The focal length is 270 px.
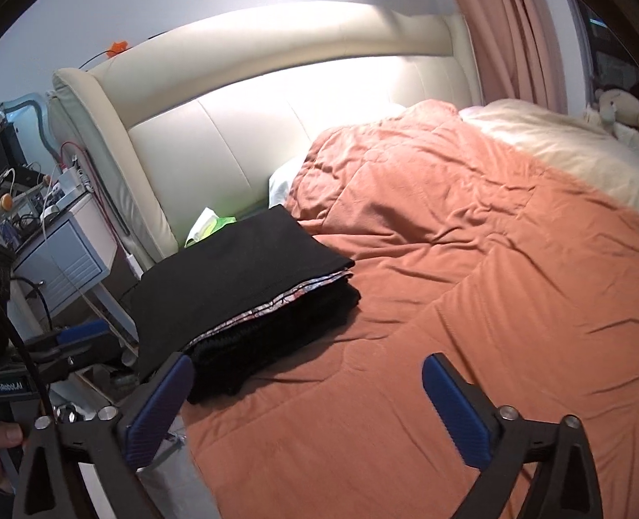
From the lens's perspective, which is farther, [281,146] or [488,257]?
[281,146]

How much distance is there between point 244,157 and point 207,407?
0.664m

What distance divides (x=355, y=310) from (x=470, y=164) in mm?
545

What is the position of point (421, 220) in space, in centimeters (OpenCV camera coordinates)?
(20.5, -8.1, 54.9)

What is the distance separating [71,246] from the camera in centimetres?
47.0

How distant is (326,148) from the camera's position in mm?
648

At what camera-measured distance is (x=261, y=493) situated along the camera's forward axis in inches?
8.97

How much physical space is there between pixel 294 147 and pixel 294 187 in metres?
0.287

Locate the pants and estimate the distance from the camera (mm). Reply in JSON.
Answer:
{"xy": [240, 301], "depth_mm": 355}

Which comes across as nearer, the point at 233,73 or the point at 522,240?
the point at 522,240

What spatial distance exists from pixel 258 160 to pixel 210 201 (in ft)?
0.597

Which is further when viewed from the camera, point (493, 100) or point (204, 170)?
point (493, 100)

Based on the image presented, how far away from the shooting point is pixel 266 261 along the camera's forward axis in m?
0.416

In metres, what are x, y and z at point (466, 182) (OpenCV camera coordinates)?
(0.366, -0.197, 0.630)

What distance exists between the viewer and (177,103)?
2.182ft

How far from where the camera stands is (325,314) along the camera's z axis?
0.429 metres

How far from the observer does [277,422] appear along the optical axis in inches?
11.98

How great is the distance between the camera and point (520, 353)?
0.962ft
